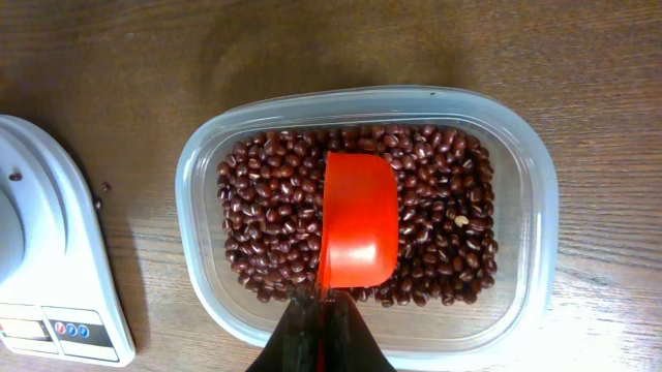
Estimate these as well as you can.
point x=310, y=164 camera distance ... 16 cm.
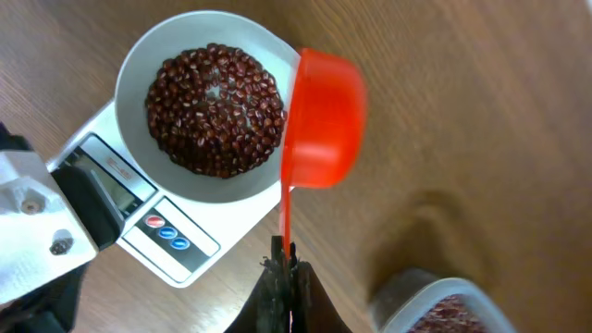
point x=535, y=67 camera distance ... 33 cm.
